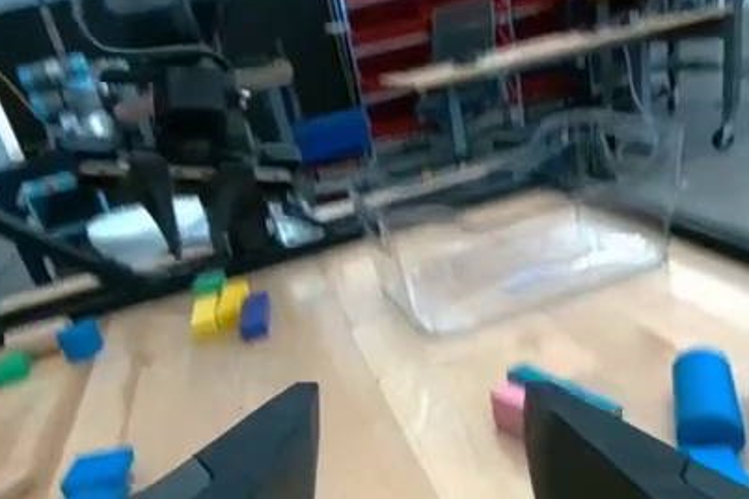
### With x counting up from the image's left edge, would assigning the blue cylinder at [703, 380]'s x to the pink bar at [507, 397] by mistake give an x that is too small or too large?
Too large

### The blue cylinder at [703, 380] would linger in the frame longest under a pan in which direction, right or left?
Right

### If the two vertical halves of the frame changed places, would the pink bar at [507, 397] be found to the left of the centre line?
Yes

